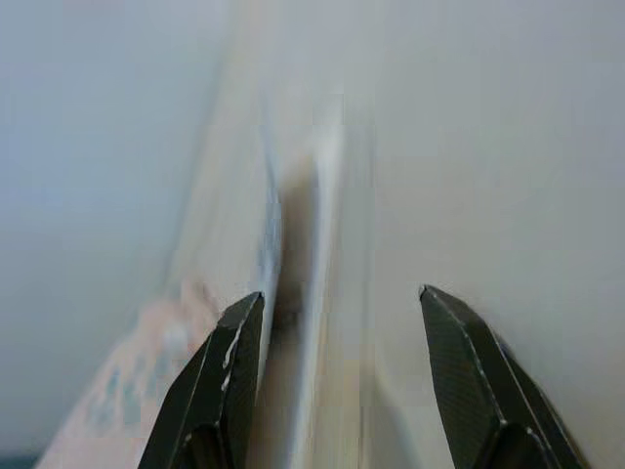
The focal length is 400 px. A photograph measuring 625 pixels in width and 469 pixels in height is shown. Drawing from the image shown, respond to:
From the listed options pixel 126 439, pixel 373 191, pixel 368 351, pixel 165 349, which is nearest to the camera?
pixel 368 351

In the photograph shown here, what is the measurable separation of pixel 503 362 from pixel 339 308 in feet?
0.26

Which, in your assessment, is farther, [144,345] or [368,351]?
[144,345]

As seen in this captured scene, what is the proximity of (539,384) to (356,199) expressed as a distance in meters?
0.10

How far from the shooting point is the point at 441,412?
0.09m

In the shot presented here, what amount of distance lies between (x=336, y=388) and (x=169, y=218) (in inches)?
29.41

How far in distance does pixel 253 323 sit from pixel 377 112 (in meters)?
0.12

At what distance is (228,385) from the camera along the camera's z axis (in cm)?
7.4

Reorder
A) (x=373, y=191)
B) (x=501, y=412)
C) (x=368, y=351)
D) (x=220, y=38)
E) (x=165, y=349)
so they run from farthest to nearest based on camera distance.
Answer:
(x=220, y=38) → (x=165, y=349) → (x=373, y=191) → (x=368, y=351) → (x=501, y=412)

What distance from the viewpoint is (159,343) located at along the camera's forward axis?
342mm

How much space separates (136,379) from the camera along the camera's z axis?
28.9 cm

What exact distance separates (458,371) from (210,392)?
0.05 m

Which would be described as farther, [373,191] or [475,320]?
[373,191]

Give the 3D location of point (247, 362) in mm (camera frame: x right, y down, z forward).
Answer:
(-15, 28, 87)

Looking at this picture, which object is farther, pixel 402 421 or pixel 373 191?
pixel 373 191

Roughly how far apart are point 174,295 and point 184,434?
432mm

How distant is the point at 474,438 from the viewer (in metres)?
0.07

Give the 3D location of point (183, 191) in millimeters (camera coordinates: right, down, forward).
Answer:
(-272, -90, 817)

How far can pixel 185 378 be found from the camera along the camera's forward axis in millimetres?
76

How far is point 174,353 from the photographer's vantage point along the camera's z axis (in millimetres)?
320

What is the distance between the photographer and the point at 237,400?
7.8 cm

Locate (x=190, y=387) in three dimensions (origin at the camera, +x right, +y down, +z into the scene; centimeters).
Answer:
(-2.3, 2.9, 7.4)

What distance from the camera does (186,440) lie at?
6.5 cm
